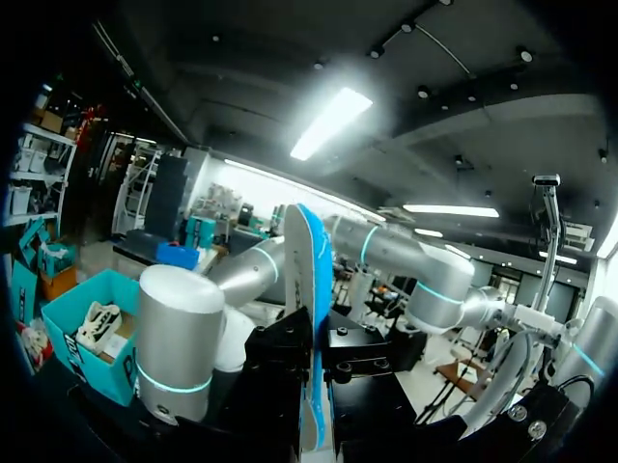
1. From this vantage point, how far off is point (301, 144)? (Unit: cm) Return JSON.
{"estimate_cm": 296.3}
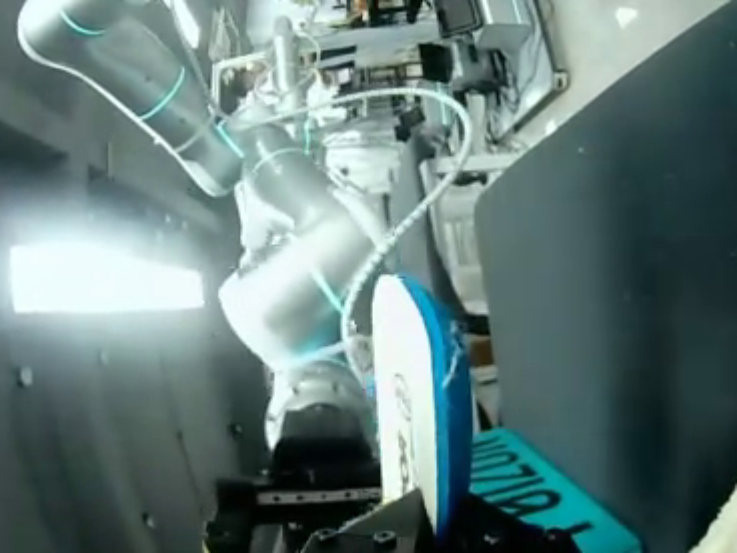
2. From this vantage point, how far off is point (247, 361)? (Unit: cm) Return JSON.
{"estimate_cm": 620.0}
